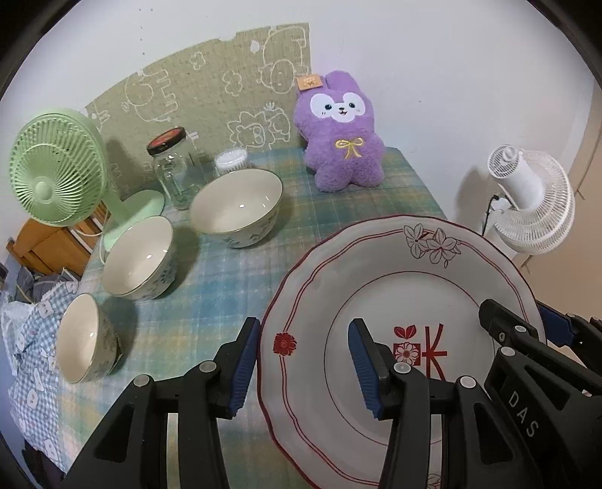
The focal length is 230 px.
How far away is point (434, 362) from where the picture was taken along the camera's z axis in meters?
0.119

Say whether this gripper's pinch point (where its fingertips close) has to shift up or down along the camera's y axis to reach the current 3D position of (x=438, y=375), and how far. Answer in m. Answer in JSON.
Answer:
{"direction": "down", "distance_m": 0.036}

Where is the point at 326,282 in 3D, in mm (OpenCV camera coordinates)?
(14, 12, 136)

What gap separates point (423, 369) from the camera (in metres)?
0.118

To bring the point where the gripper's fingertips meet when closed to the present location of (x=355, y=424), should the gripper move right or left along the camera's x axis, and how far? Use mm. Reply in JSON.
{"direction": "right", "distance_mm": 30}

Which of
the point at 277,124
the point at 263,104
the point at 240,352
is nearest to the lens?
the point at 240,352

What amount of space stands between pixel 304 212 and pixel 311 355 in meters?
0.258

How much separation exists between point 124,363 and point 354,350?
31.2cm

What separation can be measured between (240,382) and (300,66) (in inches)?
18.11

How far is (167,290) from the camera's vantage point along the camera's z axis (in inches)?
11.37

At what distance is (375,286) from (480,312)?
0.253 ft

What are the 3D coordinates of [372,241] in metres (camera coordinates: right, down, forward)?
(0.044, -0.013, 0.144)

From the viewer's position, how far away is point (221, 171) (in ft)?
1.104

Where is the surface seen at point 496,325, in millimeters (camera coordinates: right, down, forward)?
(108, 36, 93)

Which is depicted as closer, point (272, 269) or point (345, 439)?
point (345, 439)

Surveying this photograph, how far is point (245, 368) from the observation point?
8.7 cm

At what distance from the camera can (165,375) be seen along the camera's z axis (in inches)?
8.61

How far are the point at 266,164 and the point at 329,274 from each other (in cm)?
36.7

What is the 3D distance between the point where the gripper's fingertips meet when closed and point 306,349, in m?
0.017

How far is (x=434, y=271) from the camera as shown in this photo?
0.467 ft

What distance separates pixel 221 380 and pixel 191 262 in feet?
0.913

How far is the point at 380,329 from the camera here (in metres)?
0.134

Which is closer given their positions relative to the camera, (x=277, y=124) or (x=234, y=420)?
(x=234, y=420)

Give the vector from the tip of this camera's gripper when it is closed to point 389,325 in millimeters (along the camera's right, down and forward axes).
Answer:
(54, 5, 4)

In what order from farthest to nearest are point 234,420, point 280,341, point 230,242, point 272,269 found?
point 272,269 → point 230,242 → point 234,420 → point 280,341

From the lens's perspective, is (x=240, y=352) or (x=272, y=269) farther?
(x=272, y=269)

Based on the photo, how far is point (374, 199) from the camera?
348 millimetres
